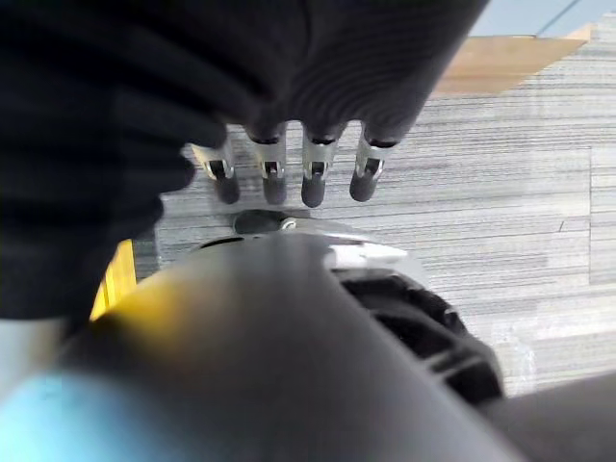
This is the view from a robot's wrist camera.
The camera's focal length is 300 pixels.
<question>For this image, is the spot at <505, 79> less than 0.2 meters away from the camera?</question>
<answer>nope</answer>
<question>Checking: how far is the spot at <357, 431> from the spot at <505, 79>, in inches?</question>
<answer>The vector from the spot at <357, 431> to the spot at <505, 79> has a length of 27.3 inches.</answer>
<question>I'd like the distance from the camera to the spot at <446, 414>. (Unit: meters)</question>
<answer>The z-distance from the camera to the spot at <446, 414> is 0.053 meters.</answer>
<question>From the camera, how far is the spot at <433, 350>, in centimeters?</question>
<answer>The spot at <433, 350> appears at a camera distance of 8.0 centimeters.</answer>
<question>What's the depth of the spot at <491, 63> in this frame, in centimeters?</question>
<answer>Measured from the camera, the spot at <491, 63> is 48.9 centimeters away.</answer>
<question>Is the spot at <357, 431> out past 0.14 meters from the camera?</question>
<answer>nope</answer>
